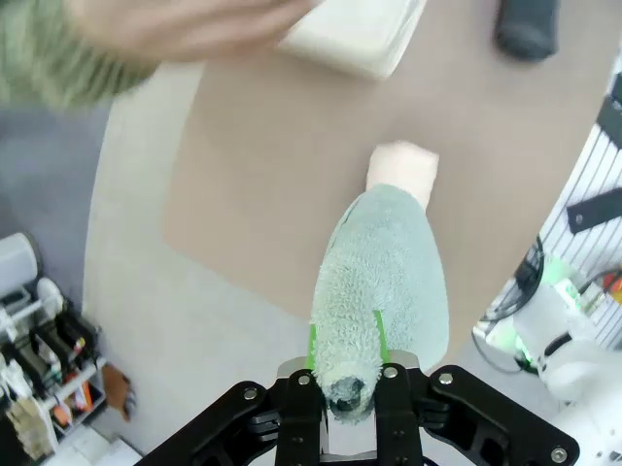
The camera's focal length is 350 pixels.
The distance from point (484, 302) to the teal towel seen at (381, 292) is 45 centimeters.
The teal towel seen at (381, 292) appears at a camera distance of 16 centimeters.
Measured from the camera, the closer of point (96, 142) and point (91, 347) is point (96, 142).
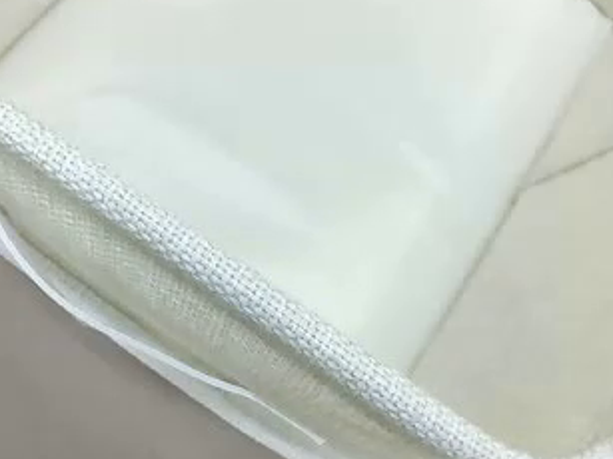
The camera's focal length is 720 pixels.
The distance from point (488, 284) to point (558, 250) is 4 centimeters.
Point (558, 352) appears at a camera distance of 18 centimeters.
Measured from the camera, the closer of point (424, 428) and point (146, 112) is point (424, 428).
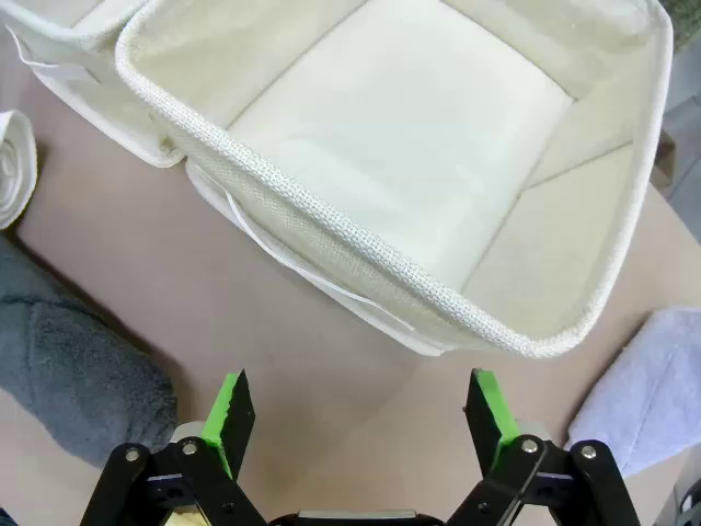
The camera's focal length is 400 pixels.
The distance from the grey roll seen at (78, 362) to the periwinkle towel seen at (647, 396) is 35 centimeters.
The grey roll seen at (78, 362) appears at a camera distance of 16 centimeters.
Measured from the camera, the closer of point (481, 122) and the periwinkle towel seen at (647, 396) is the periwinkle towel seen at (647, 396).
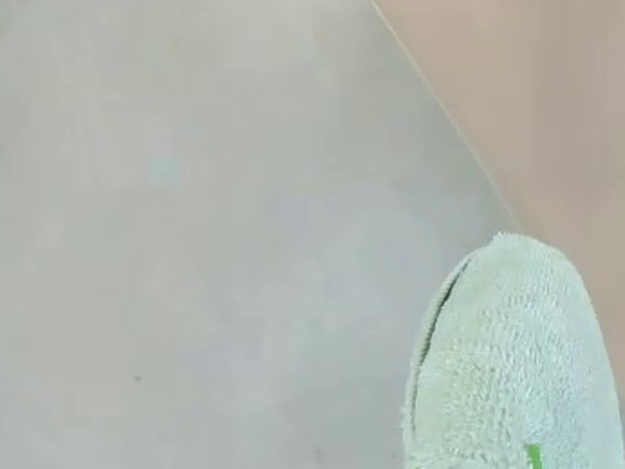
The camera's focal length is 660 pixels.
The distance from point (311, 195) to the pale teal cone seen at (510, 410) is 141 centimeters.
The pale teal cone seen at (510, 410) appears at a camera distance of 14 centimeters.
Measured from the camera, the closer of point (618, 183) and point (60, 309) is point (618, 183).
